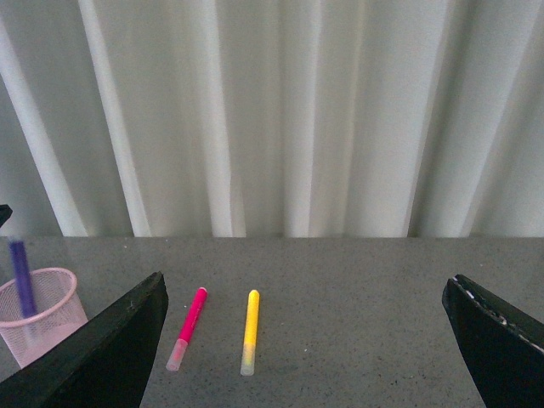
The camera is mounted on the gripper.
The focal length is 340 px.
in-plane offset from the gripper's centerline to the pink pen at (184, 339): left: 12.2 cm, then down: 29.3 cm
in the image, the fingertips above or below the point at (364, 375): above
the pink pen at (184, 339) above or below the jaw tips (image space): below
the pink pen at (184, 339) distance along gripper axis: 21.4 cm
